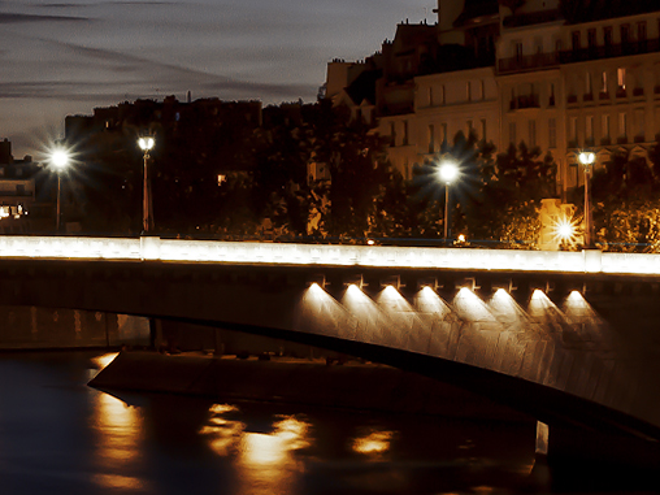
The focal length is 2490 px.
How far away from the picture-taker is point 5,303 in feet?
174

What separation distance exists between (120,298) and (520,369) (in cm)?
914

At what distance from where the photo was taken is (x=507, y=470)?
6481 centimetres

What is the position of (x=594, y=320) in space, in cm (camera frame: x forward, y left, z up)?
(5651, -586, -162)

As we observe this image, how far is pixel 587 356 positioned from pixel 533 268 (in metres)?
2.32

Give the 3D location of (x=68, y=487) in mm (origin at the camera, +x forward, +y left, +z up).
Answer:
(62643, 6604, -6088)

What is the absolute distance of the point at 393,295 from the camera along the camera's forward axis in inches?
2224

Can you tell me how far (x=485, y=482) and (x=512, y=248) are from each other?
594 centimetres

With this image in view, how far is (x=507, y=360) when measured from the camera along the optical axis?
186 feet

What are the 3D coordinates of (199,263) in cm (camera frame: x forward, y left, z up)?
(5606, 294, -35)

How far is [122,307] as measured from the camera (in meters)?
55.5

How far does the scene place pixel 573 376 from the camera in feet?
186

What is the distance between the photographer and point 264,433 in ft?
255

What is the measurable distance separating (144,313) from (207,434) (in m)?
22.2

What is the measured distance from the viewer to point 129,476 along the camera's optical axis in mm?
65586

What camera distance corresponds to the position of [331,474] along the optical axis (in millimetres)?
65418
